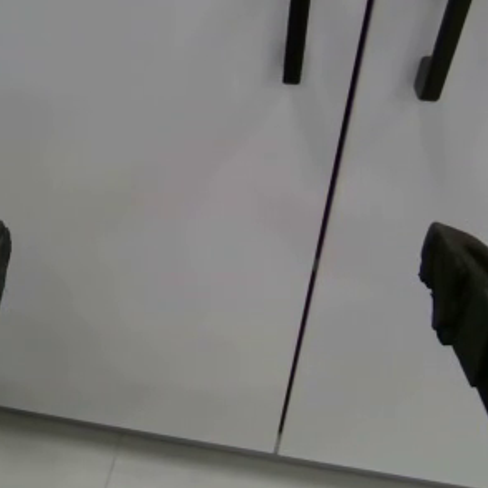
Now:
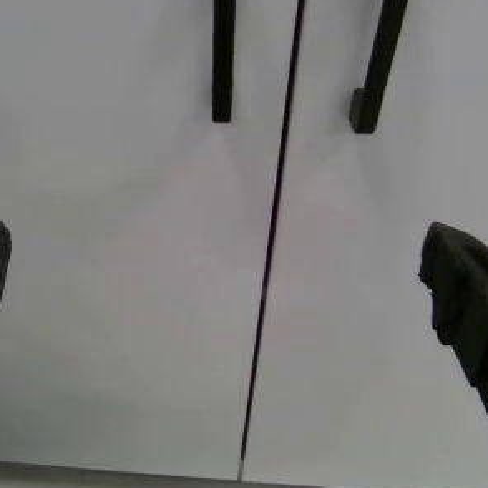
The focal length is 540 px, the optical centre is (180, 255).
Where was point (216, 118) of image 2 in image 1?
[286, 79]
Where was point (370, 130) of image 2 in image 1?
[435, 97]
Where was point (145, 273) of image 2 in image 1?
[204, 232]
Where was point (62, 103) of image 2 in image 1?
[144, 60]
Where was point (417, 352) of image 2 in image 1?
hidden
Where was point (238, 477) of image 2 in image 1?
[274, 450]
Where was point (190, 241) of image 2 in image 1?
[250, 203]
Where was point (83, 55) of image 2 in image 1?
[168, 15]
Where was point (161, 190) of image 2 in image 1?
[228, 149]
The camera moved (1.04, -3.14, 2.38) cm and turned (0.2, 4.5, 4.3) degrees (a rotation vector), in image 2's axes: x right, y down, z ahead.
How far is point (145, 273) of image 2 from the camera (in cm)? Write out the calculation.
Same point in image 1: (204, 232)
Lens distortion: small
Without the rotation = (204, 232) rotated by (-0.2, -4.5, -4.3) degrees = (160, 234)
Disparity in y = 234 - 273 = -39 px
Pixels from centre = 234 - 255 = -21 px
Depth = (focal length * move down - pixels from centre * move ahead) / disparity = (540 * (-3.14) - (-21) * 2.38) / (-39) = (-1695.6 - (-49.98)) / (-39) = -1645.62 / (-39) = 42.2 cm
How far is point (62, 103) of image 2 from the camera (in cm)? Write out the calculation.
Same point in image 1: (144, 60)
Lens distortion: small
Without the rotation = (144, 60) rotated by (-0.2, -4.5, -4.3) degrees = (87, 65)
Disparity in y = 65 - 103 = -38 px
Pixels from centre = 65 - 255 = -190 px
Depth = (focal length * move down - pixels from centre * move ahead) / disparity = (540 * (-3.14) - (-190) * 2.38) / (-38) = (-1695.6 - (-452.2)) / (-38) = -1243.4 / (-38) = 32.7 cm
